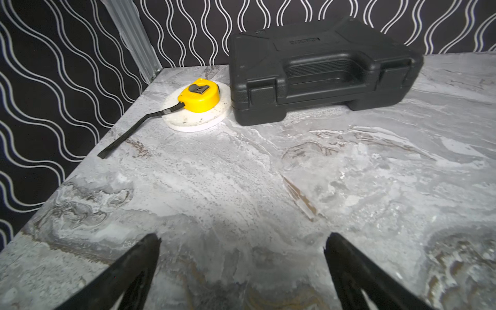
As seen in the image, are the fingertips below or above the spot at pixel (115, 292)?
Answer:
Above.
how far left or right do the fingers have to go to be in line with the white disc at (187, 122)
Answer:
3.2 in to the left.
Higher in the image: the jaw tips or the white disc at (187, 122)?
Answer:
The white disc at (187, 122).
